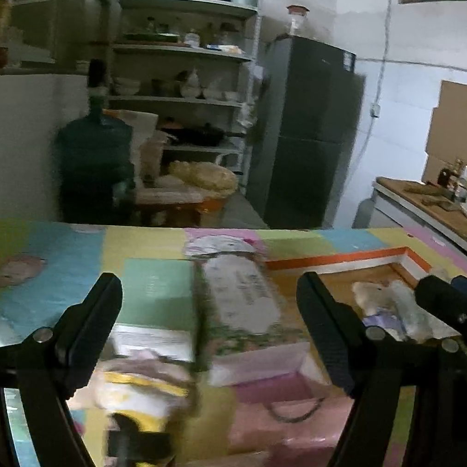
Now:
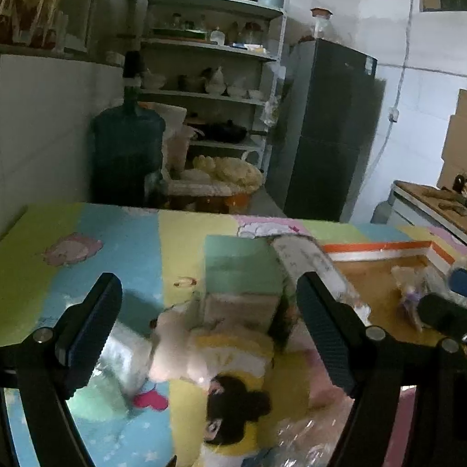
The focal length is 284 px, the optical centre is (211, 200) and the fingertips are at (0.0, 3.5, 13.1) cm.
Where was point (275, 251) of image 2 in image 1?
[204, 274]
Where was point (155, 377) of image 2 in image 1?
[70, 405]
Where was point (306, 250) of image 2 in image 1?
[241, 272]
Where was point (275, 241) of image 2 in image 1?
[209, 261]
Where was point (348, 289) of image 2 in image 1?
[283, 318]
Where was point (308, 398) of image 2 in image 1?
[229, 441]
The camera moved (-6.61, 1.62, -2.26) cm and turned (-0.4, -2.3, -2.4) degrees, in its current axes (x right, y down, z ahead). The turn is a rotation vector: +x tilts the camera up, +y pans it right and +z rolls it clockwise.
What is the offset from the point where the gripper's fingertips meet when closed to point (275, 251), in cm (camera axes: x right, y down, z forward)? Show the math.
Match in image 1: (204, 274)
Lens distortion: small
Corrected for the turn = (204, 274) rotated by (0.4, 2.3, 2.4) degrees = (212, 272)
Parallax in x = 212 - 275 = -63 px
Pixels from centre = 212 - 211 = 1 px
Depth = (focal length * move right - pixels from centre * move ahead) / parallax = (284 * (-6.61) - 1 * (-2.26)) / (-63) = (-1877.24 - (-2.26)) / (-63) = -1874.98 / (-63) = 29.8 cm
Right of the camera ~ 6.9 cm
Down from the camera ~ 5.6 cm
From the fingertips = (right, down, depth) - fingertips = (6.9, 5.6, 29.8) - (0.0, 3.5, 13.1) = (6.9, 2.1, 16.7) cm
Between the fingers? no
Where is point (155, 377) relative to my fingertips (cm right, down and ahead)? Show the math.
Match in image 1: (70, 405)
Lens distortion: too large to triangulate
Estimated depth ~ 18.4 cm
Right of the camera ~ -4.3 cm
Down from the camera ~ 13.6 cm
From the fingertips = (right, down, depth) - fingertips = (-4.3, 13.6, 18.4) - (0.0, 3.5, 13.1) = (-4.3, 10.1, 5.3) cm
Between the fingers? no
